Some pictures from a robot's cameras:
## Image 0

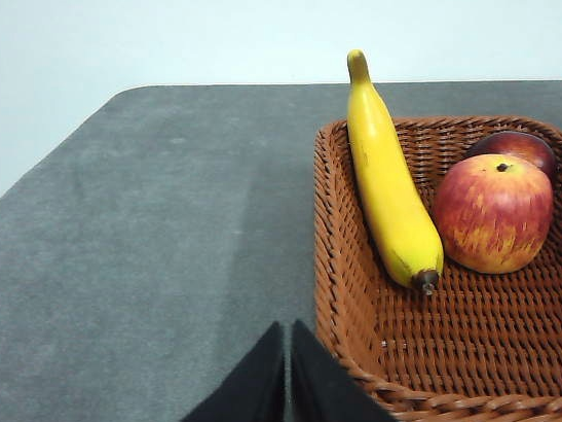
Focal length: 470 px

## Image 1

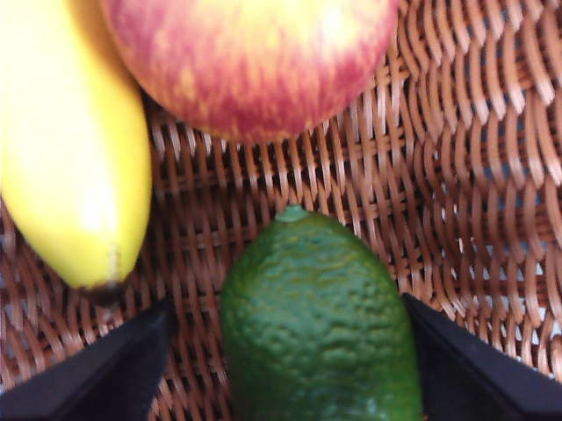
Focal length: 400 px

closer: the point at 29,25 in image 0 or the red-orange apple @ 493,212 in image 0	the red-orange apple @ 493,212 in image 0
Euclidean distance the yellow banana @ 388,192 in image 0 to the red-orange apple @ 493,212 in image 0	6.8 centimetres
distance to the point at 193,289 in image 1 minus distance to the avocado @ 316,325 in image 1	5.3 centimetres
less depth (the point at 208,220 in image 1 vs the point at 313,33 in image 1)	the point at 313,33 in image 1
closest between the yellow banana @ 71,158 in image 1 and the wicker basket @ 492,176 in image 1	the yellow banana
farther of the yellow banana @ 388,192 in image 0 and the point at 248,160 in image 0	the point at 248,160 in image 0
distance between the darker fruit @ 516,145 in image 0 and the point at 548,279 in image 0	9.4 centimetres
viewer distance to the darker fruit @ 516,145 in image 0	32.7 centimetres
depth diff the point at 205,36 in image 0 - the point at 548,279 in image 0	37.4 centimetres
